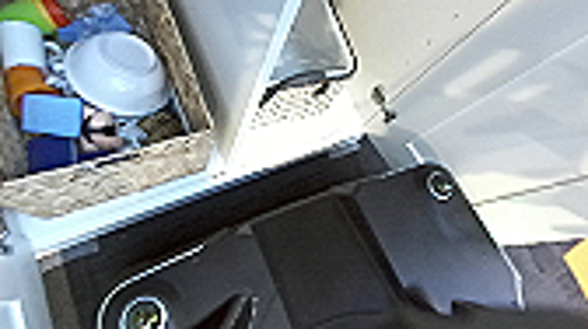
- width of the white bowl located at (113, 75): 13.8 centimetres.
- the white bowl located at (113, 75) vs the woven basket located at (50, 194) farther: The white bowl.
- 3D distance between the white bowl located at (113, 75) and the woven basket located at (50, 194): 22.1 centimetres.
